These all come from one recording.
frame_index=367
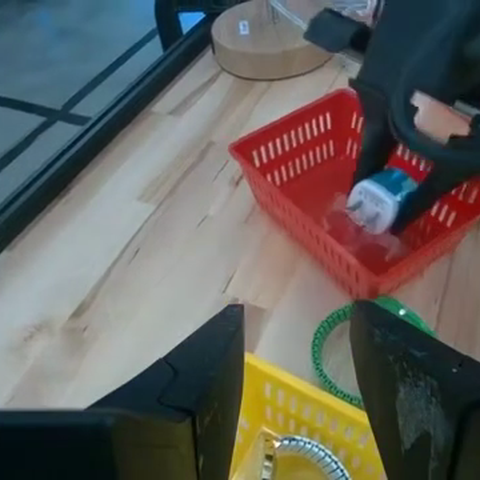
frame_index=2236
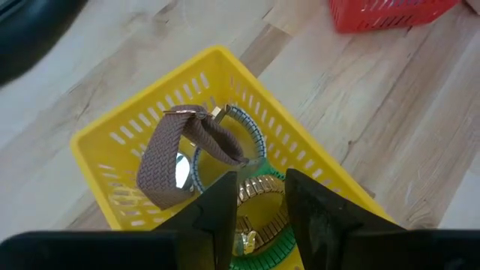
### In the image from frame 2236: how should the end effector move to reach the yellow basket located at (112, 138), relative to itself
9.4 centimeters left, 0.0 centimeters up and 5.1 centimeters forward to reach the yellow basket located at (112, 138).

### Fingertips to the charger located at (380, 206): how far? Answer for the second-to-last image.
Roughly 16.1 centimeters.

